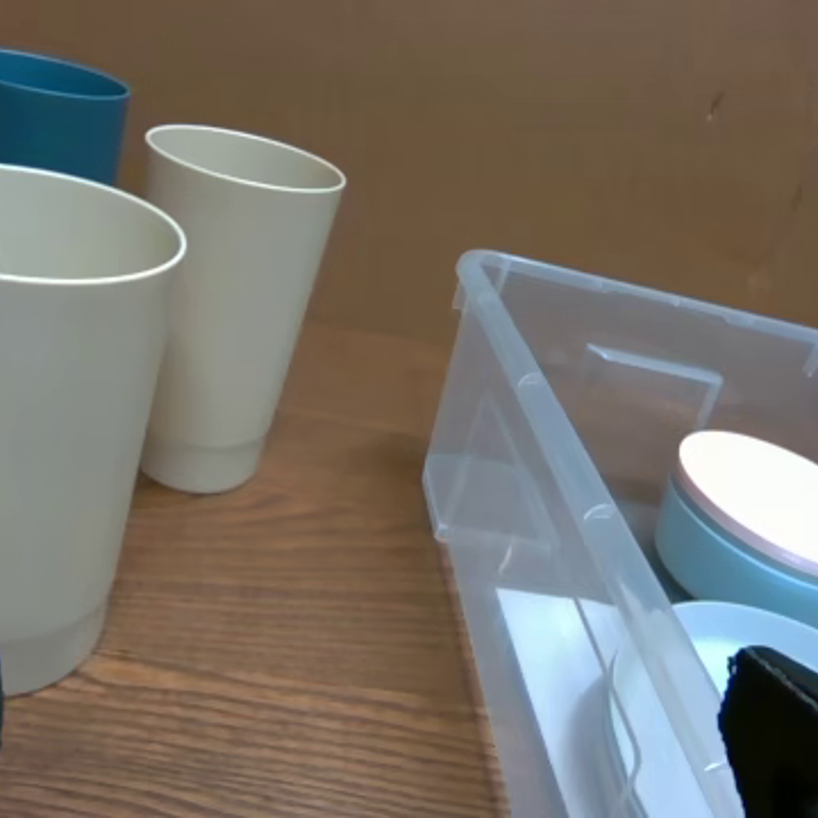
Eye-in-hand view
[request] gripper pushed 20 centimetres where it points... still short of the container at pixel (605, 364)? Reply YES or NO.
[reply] YES
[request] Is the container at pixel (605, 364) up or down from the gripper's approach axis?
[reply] down
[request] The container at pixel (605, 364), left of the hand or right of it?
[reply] right
